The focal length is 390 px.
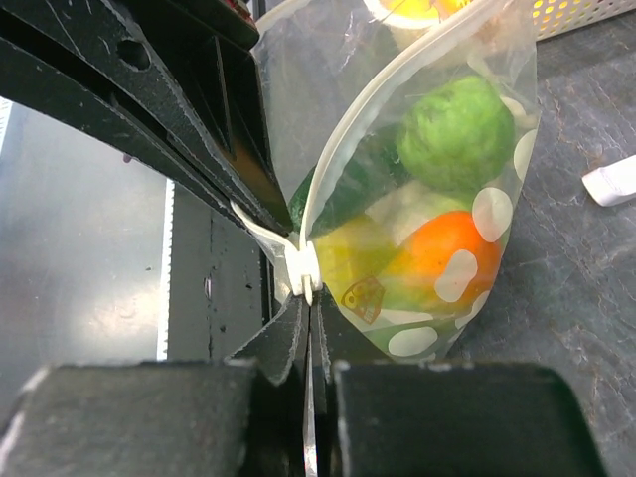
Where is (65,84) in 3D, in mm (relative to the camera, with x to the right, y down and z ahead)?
(-76, -47, 116)

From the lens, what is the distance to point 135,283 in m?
0.461

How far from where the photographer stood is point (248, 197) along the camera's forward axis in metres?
0.141

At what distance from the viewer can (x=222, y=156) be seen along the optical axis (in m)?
0.133

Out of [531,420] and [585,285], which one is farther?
[585,285]

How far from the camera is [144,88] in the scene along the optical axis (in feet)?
0.391

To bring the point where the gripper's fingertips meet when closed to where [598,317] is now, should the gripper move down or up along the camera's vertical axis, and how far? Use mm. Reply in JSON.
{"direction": "down", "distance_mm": 41}

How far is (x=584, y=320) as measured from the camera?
30.8 cm

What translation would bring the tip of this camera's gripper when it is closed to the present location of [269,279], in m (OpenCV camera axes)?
(-0.047, 0.022, 0.261)

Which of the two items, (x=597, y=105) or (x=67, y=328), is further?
(x=67, y=328)

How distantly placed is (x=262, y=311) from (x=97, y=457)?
376mm

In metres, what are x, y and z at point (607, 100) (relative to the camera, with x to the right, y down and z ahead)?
(0.271, -0.129, 0.357)

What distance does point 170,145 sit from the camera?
13.3 cm

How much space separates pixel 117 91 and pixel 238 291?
1.013 feet

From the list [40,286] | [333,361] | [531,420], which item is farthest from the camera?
[40,286]

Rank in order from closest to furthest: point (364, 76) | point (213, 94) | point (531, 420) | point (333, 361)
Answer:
point (531, 420) → point (333, 361) → point (213, 94) → point (364, 76)

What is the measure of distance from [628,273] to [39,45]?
39.3 cm

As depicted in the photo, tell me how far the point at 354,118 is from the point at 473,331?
0.250 meters

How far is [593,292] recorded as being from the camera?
31.2cm

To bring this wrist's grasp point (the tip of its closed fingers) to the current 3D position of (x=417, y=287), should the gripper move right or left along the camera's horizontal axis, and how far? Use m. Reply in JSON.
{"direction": "right", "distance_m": 0.057}

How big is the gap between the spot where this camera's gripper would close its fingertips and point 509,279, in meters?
0.252

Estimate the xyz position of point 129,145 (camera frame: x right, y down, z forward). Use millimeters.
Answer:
(-63, -32, 131)

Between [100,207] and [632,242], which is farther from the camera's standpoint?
[100,207]

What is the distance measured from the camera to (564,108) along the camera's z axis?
1.204 feet

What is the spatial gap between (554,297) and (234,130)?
0.977ft

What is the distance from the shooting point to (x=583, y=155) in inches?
13.70

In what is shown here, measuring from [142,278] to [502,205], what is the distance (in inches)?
15.73
